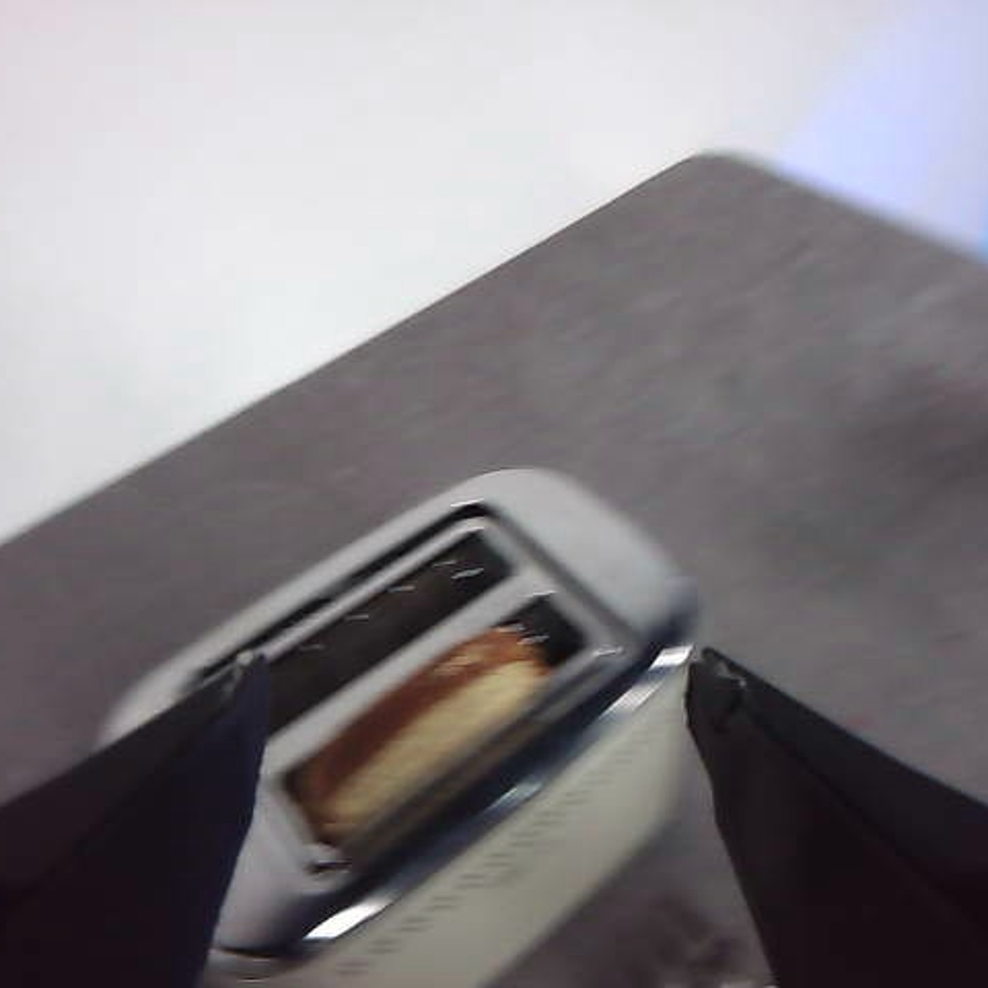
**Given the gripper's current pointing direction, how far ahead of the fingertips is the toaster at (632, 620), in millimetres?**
261 mm

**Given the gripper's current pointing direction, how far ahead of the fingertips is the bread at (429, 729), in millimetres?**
218 mm

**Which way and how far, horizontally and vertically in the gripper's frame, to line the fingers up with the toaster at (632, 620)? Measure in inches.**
2.7 in to the right, then 5.1 in down

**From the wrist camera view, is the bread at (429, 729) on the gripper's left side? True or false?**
true

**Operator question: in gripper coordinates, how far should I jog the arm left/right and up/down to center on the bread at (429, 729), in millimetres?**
23 mm to the left, then 158 mm down

